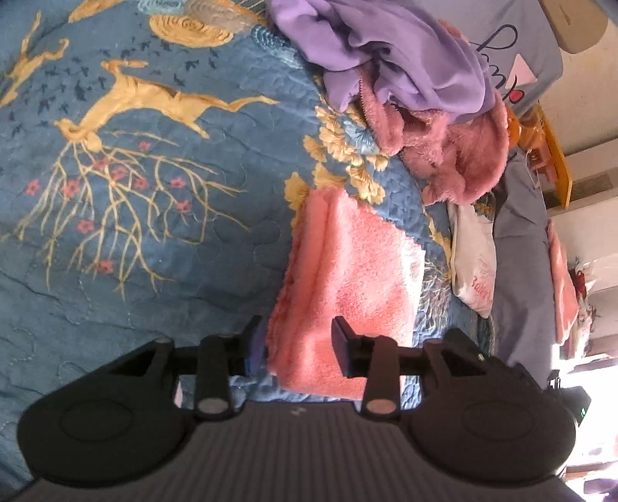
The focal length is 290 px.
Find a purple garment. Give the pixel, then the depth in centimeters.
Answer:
[393, 50], 25.0 centimeters

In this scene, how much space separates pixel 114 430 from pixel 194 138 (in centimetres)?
20.6

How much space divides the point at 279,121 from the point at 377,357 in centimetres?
23.5

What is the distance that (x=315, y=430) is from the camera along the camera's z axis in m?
0.053

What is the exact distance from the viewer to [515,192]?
20.37 inches

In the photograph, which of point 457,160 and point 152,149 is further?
point 457,160

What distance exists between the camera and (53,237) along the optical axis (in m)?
0.130

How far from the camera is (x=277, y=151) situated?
9.62 inches

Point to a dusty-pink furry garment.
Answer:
(456,162)

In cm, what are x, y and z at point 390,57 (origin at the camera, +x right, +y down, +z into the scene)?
(10.5, -22.0, 25.7)

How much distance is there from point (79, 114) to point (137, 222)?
4.09 inches

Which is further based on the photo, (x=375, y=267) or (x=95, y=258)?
(x=375, y=267)

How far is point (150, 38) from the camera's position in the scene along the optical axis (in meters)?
0.192

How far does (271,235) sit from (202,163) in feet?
0.255

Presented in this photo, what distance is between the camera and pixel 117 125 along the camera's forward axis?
16.6 centimetres

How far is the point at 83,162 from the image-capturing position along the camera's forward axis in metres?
0.147

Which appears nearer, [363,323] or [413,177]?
[363,323]

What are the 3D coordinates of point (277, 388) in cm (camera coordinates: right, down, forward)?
(-1.5, 10.3, 19.9)

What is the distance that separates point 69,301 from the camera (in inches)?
5.14
